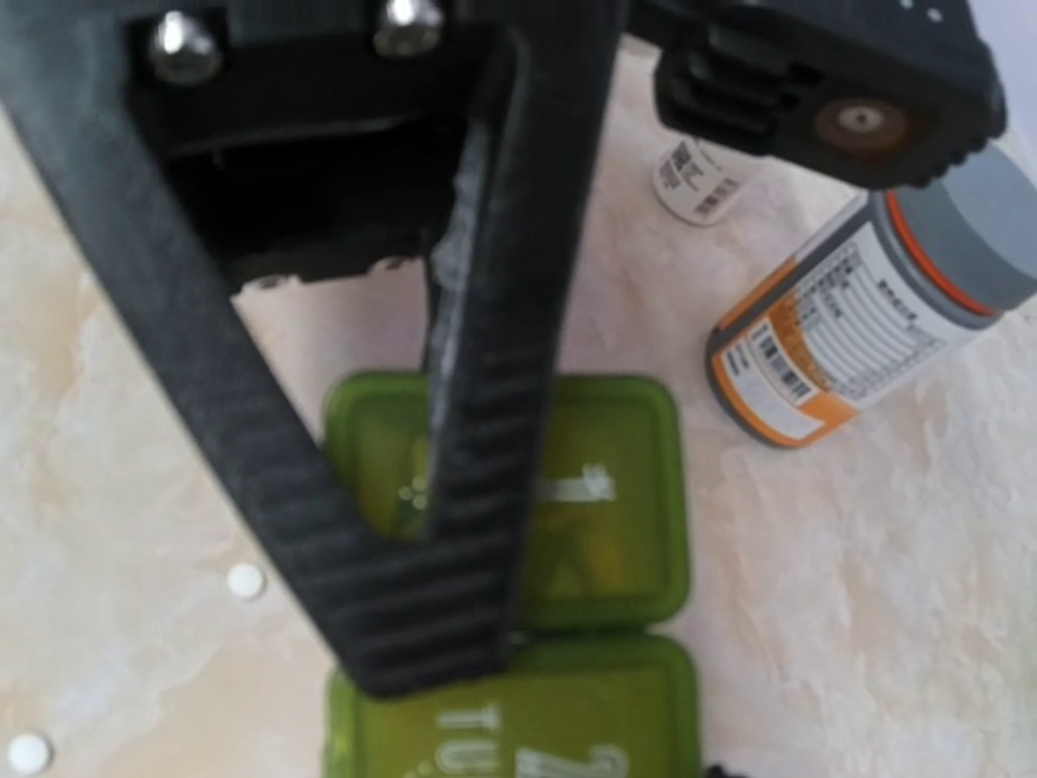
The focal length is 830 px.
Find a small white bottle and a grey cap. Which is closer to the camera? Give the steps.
Small white bottle: at (704, 179), depth ~ 28.6 cm
Grey cap: at (979, 227), depth ~ 18.3 cm
Comparison: 18.3 < 28.6
Answer: grey cap
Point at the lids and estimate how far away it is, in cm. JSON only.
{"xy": [610, 487], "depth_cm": 9.2}
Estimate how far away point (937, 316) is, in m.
0.202
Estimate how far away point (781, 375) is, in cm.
24.4
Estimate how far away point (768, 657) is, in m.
0.236
